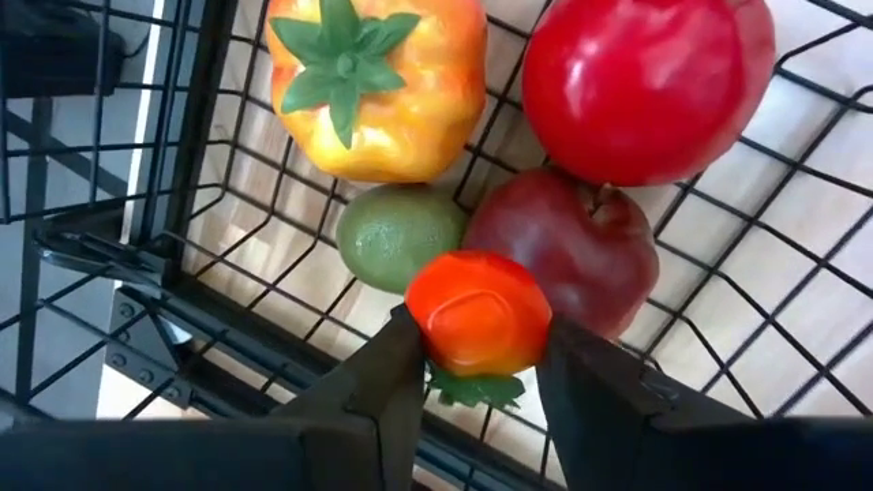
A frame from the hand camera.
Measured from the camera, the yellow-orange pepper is 129 mm away.
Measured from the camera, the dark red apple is 140 mm away.
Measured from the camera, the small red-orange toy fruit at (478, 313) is 89 mm away.
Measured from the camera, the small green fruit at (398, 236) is 170 mm away.
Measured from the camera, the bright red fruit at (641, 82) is 114 mm away.
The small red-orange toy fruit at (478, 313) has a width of 28 mm.
